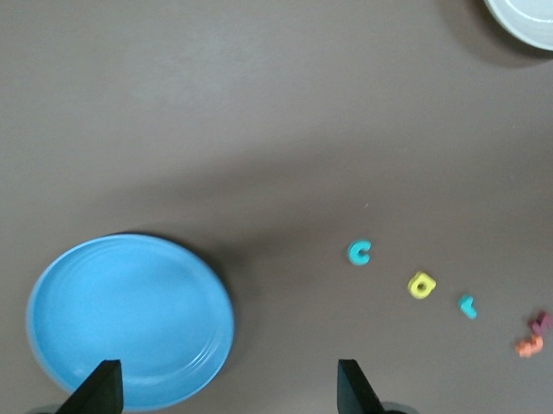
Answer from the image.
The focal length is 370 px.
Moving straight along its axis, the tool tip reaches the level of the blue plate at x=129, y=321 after 20.8 cm.
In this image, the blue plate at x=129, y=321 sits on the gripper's left.
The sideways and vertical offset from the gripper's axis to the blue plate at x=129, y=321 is 11.8 cm left and 5.1 cm down.
